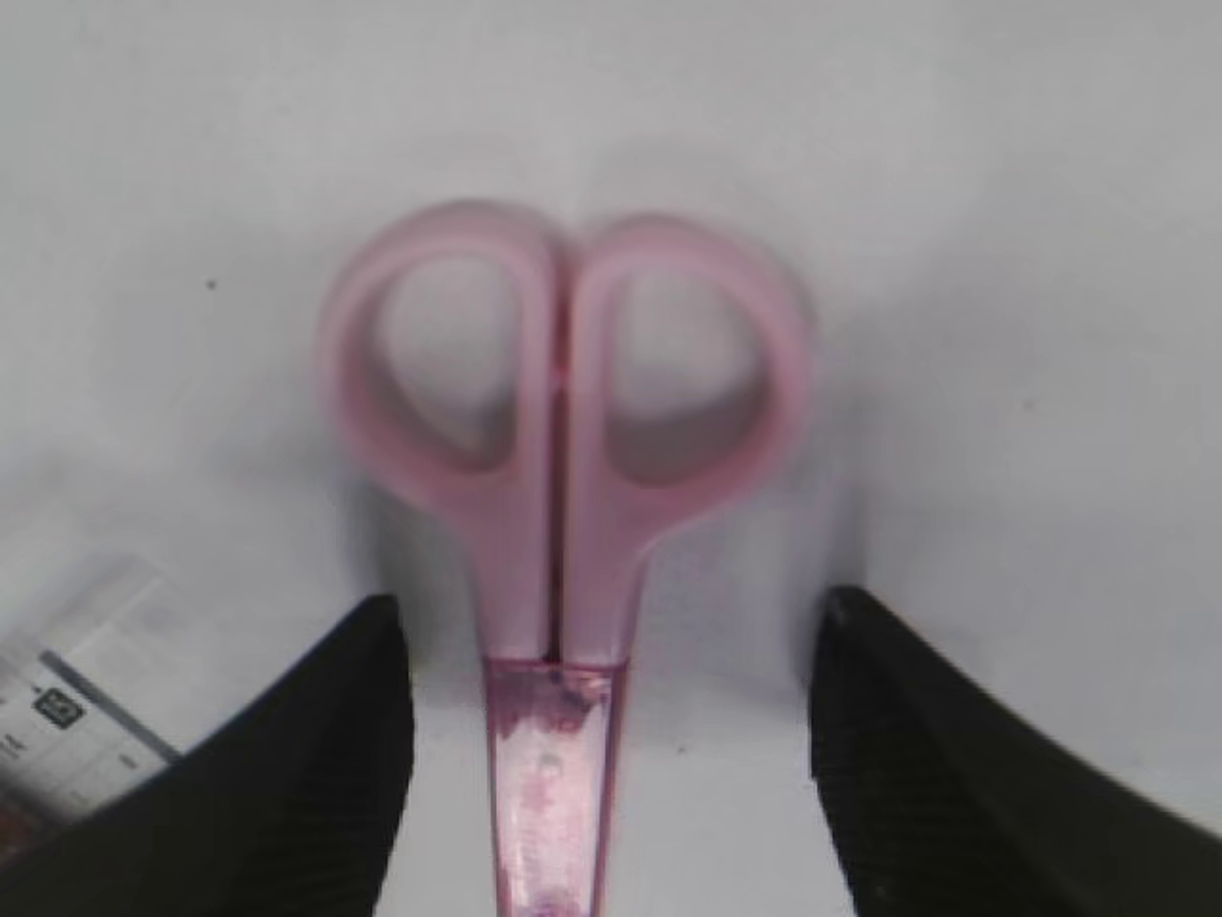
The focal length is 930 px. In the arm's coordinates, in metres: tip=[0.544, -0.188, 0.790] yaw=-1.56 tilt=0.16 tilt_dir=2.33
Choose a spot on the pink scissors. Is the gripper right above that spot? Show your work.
Pink scissors: at (564, 518)
Spot straight below the gripper: (606, 620)
Error right in the picture ≈ -0.005 m
Error up in the picture ≈ 0.016 m
Picture right, in the arm's axes = (cos(yaw), sin(yaw)) = (cos(-1.56), sin(-1.56)) = (0.011, -1.000)
Picture up, in the arm's axes = (-sin(yaw), cos(yaw)) = (1.000, 0.011)
Move = error right · picture right + error up · picture up = -0.005 · (0.011, -1.000) + 0.016 · (1.000, 0.011) = (0.016, 0.005) m
Target = tip + move = (0.544, -0.188) + (0.016, 0.005) = (0.560, -0.183) m
Length of the move = √(0.016² + 0.005²) = 0.017 m
Lined up (within 0.02 m)? 0.017 < 0.02, so yes
